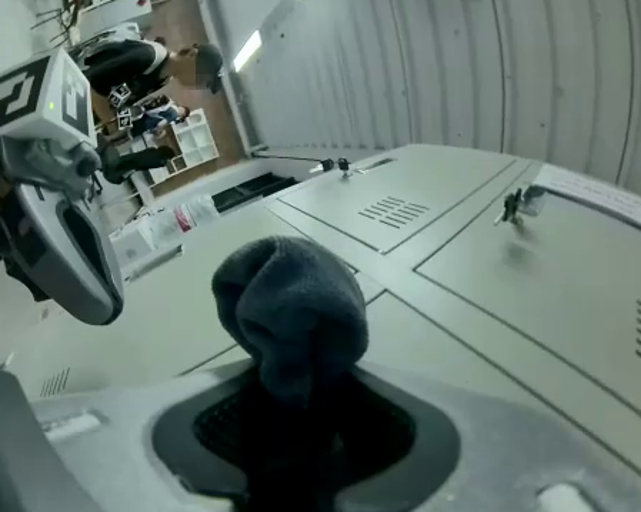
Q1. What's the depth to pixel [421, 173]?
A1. In this image, the depth of pixel [421, 173] is roughly 35 cm.

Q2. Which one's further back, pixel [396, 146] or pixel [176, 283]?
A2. Between pixel [396, 146] and pixel [176, 283], the one lying at greater depth is pixel [396, 146].

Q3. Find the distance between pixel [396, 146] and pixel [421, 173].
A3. The distance separating pixel [396, 146] and pixel [421, 173] is roughly 183 cm.

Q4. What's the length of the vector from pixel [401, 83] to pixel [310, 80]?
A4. The straight-line distance between pixel [401, 83] and pixel [310, 80] is 140 cm.

